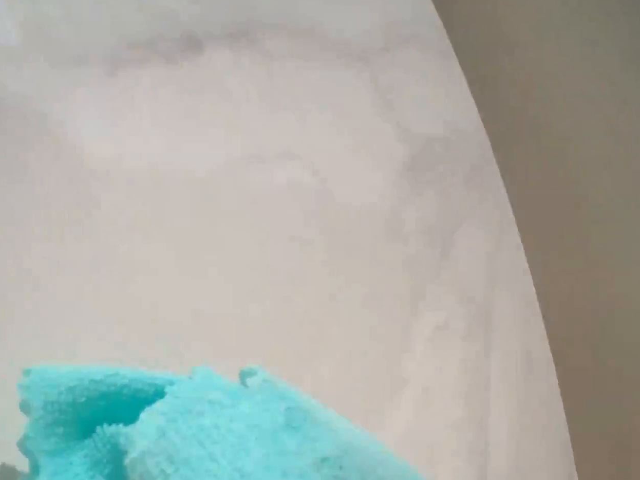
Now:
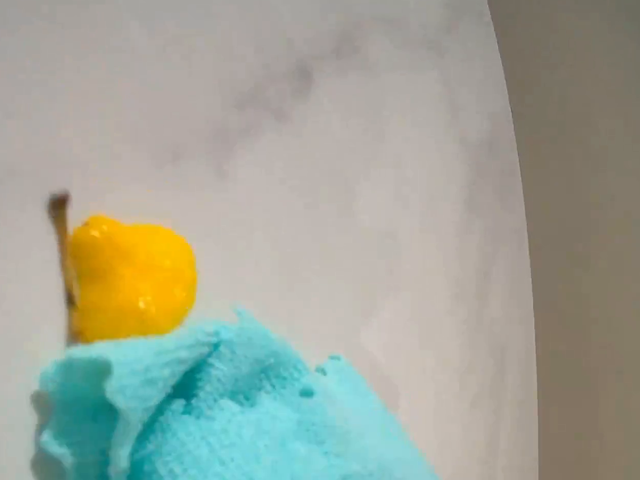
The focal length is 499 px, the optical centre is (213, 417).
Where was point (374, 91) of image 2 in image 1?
[272, 65]
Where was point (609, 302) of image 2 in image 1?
[620, 290]
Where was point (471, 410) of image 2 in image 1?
[432, 336]
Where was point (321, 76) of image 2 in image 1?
[211, 46]
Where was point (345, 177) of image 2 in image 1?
[237, 107]
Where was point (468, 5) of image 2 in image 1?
[414, 36]
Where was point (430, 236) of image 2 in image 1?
[350, 175]
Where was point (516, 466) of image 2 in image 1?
[528, 431]
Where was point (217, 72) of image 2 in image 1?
[111, 29]
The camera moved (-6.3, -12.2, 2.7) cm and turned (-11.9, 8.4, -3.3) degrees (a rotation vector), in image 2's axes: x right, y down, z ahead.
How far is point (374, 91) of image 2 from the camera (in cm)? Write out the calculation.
Match in image 1: (272, 65)
Lens distortion: too large to triangulate
Depth ≈ 21.5 cm
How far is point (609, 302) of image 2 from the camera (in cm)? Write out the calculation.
Match in image 1: (620, 290)
Lens distortion: too large to triangulate
Depth ≈ 63.0 cm
